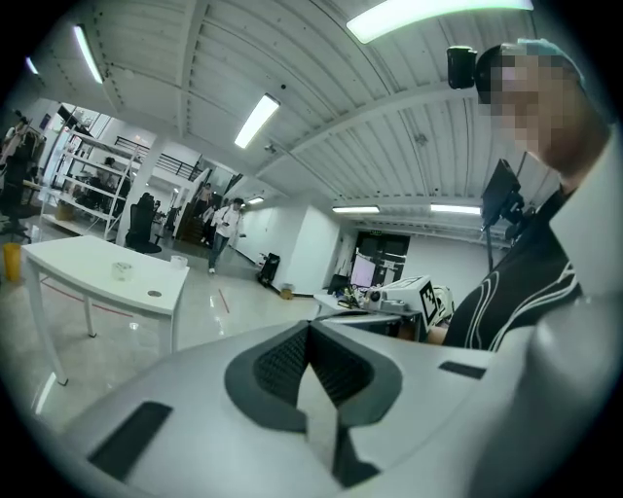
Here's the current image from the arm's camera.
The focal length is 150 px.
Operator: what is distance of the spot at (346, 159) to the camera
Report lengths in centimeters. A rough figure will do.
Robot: 207 cm
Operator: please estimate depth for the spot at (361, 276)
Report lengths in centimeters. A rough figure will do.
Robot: 162 cm
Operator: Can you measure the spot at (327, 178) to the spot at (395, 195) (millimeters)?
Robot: 1402 mm
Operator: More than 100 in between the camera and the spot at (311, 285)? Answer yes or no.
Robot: yes
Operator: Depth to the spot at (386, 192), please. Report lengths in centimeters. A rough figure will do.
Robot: 255 cm
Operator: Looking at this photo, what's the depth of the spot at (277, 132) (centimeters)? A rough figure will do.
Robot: 186 cm
